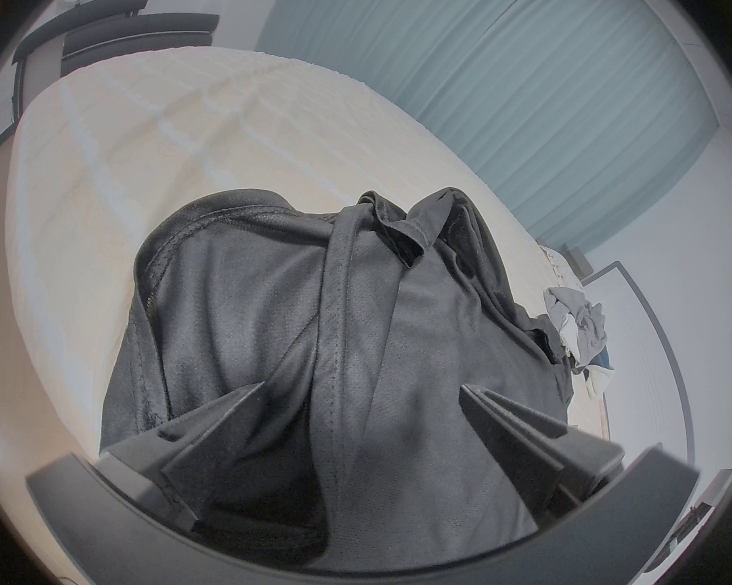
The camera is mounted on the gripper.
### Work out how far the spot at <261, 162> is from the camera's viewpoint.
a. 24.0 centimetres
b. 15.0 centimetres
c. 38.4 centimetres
b

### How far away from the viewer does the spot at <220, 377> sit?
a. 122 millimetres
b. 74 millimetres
b

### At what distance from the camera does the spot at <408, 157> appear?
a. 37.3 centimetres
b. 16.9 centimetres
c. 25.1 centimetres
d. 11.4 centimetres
a

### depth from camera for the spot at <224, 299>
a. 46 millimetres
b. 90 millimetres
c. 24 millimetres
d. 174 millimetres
b

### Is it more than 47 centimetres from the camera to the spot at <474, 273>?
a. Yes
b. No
b

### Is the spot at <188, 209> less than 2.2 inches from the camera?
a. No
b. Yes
a

